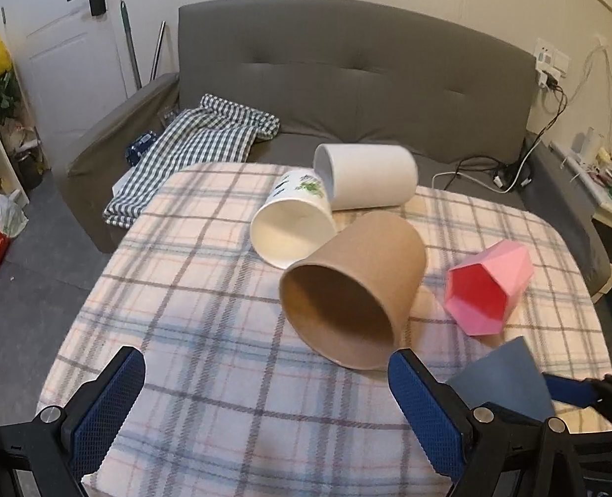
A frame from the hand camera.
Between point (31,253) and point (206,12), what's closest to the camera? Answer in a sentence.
Point (206,12) is the nearer one.
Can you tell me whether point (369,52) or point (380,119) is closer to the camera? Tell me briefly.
Looks like point (369,52).
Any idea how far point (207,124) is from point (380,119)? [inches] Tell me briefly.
Just about 19.7 inches.
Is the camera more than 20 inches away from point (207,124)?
yes
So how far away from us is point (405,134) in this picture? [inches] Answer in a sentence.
I'd estimate 33.2 inches.
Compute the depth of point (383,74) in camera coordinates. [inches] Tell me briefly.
Roughly 29.7 inches.
